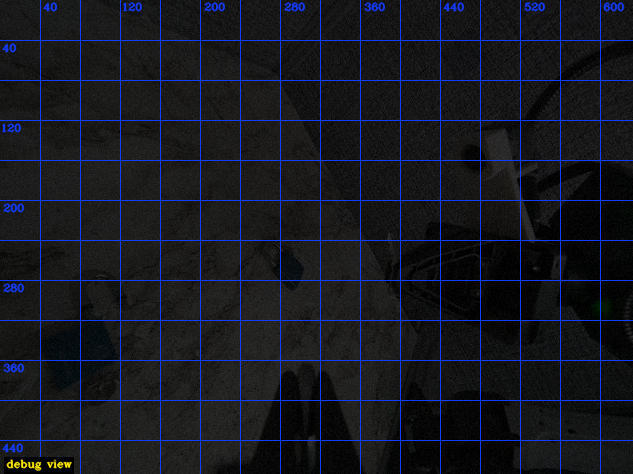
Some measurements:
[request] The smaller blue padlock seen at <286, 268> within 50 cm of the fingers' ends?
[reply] Yes.
